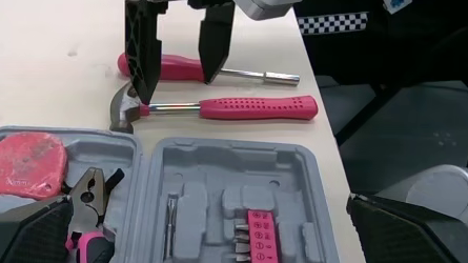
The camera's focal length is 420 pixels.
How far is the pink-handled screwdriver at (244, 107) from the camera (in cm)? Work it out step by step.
Actual size ≈ 14.7 cm
Endpoints: (140, 107), (317, 107)
Size in pixels = 317 − 140 = 177 px
Distance from the camera = focal length × actual size / size in pixels = 420 × 14.7 / 177 = 34.9 cm
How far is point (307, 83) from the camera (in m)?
0.383
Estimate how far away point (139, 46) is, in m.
0.292
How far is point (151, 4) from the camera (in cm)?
26.9
